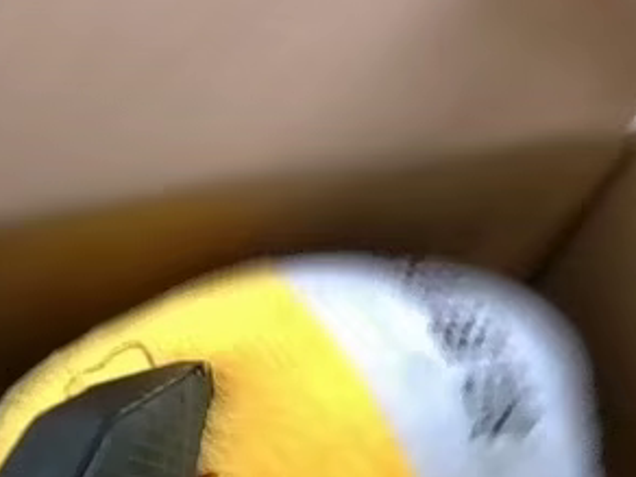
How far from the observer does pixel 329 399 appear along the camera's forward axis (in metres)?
0.107

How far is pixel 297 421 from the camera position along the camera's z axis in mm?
106

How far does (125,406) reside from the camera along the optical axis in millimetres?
79

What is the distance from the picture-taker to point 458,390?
11.5 centimetres

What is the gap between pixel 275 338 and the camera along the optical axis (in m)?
0.112

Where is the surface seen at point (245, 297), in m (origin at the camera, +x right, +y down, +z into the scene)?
(-0.009, 0.008, 0.117)

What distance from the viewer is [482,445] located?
0.115 metres

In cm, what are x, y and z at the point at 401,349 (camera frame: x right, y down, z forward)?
(1.1, 1.5, 11.5)

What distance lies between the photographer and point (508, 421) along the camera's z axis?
0.120 m

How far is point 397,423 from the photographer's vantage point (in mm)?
107

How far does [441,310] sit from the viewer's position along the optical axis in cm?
12.4

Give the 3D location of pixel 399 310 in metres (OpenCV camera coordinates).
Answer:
(0.012, 0.010, 0.121)
